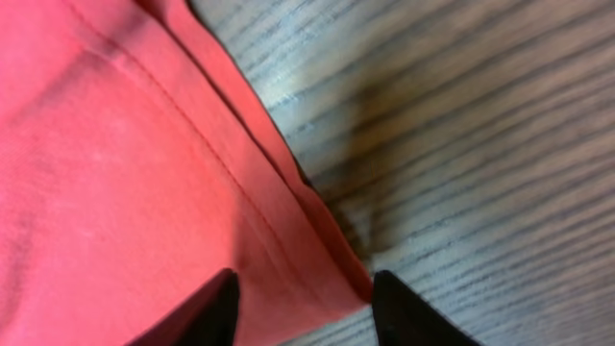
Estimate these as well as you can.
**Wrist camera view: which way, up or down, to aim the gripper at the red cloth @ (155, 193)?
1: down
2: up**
2

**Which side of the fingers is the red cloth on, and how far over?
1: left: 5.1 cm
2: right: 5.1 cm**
1

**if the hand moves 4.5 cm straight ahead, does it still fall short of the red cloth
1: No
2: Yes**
1

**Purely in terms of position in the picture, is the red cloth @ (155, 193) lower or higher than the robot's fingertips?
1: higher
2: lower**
1

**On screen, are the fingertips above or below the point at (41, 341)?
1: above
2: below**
1

